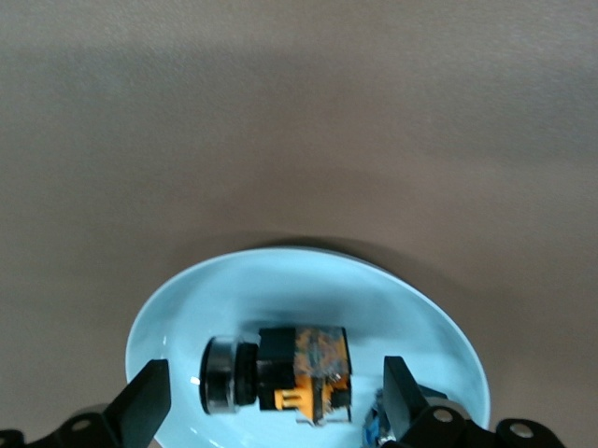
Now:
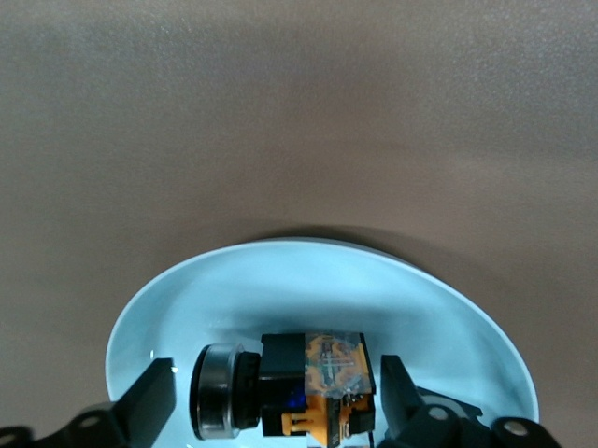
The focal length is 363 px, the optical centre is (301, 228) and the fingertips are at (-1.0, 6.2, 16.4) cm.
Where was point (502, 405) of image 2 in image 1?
[463, 392]
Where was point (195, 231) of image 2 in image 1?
[204, 240]
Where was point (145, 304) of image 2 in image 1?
[161, 301]
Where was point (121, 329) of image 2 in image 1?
[141, 322]
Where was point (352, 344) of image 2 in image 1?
[335, 337]
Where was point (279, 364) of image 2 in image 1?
[273, 352]
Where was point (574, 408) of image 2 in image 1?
[522, 396]
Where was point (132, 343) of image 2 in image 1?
[150, 334]
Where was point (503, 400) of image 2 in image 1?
[463, 388]
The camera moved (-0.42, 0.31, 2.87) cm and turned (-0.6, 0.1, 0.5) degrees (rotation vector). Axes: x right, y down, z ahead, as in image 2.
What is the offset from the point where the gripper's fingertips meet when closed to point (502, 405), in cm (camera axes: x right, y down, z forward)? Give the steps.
In image 1: (463, 392)
Lens distortion: small
Without the rotation = (463, 392) rotated by (0.6, -0.1, -0.5) degrees = (463, 386)
Parallax in x = 463 - 502 = -39 px
Pixels from centre = 463 - 301 = 162 px
Depth = (focal length * move right - pixels from centre * move ahead) / parallax = (363 * (-0.42) - 162 * 2.87) / (-39) = (-152.46 - 464.94) / (-39) = -617.4 / (-39) = 15.8 cm
Right of the camera = (x - centre x) * depth / focal length = (502 - 301) * 15.8 / 363 = 8.7 cm
Down from the camera = (y - centre y) * depth / focal length = (405 - 228) * 15.8 / 363 = 7.7 cm
Offset = (right, down, depth) - fingertips = (8.7, 7.7, 15.8) - (-1.0, 6.2, 16.4) = (9.7, 1.5, -0.6) cm
Would closing now pinch that exact spot? no
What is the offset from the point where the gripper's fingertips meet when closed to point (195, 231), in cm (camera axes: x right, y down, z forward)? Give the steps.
In image 1: (204, 240)
Lens distortion: small
Without the rotation = (204, 240) rotated by (0.6, -0.1, -0.5) degrees = (203, 237)
Parallax in x = 203 - 195 = 8 px, too small to triangulate
Estimated depth ~ 14.5 cm
Right of the camera = (x - centre x) * depth / focal length = (195 - 301) * 14.5 / 363 = -4.2 cm
Down from the camera = (y - centre y) * depth / focal length = (231 - 228) * 14.5 / 363 = 0.1 cm
Offset = (right, down, depth) - fingertips = (-4.2, 0.1, 14.5) - (-1.0, 6.2, 16.4) = (-3.2, -6.1, -1.9) cm
Would closing now pinch that exact spot? no
